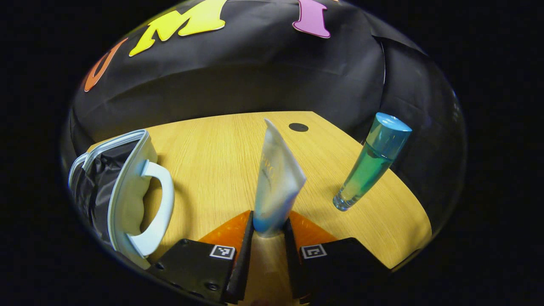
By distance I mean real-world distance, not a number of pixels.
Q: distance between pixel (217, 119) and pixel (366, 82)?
~63.4 cm
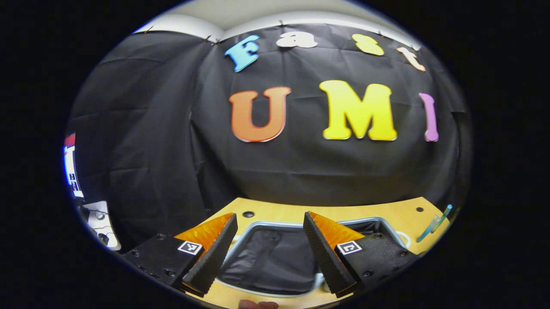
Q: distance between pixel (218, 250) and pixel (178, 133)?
~70.9 cm
